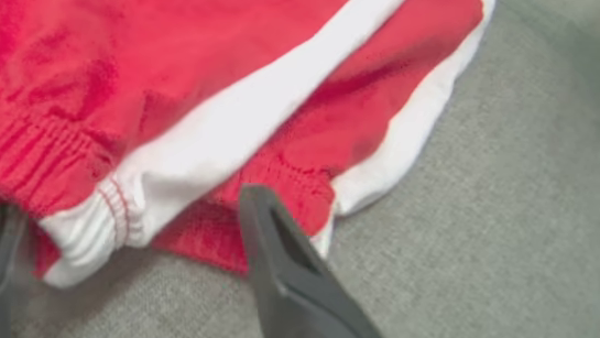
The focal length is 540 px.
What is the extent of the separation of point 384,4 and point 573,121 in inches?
4.26

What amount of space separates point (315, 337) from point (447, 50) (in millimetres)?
185

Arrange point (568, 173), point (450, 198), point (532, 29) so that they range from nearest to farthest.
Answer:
point (450, 198), point (568, 173), point (532, 29)

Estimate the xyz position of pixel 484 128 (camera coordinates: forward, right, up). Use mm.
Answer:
(238, 70, 16)

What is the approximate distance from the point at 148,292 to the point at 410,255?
8.3 cm

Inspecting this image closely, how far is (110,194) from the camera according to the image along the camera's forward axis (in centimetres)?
10.8

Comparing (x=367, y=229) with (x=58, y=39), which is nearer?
(x=58, y=39)

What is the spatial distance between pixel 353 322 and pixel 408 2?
17.7 cm

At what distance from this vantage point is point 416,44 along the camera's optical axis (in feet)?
0.72

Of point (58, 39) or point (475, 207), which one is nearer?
point (58, 39)

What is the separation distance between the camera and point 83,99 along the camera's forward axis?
0.366 ft

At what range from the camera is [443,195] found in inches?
7.91

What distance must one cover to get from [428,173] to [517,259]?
0.125 ft

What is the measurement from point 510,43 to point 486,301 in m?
0.16

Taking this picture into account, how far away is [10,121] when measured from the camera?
9.8 centimetres

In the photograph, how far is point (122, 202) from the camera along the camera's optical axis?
110mm

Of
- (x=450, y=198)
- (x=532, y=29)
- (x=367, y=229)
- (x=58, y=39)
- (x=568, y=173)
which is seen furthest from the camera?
(x=532, y=29)

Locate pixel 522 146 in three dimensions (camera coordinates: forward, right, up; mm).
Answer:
(239, 84, 9)

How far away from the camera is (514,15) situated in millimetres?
314

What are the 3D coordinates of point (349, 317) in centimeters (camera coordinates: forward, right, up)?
(7.9, 0.6, -2.0)

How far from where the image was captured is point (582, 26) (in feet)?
1.09

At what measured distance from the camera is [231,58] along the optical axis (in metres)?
0.16

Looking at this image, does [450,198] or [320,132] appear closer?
[320,132]
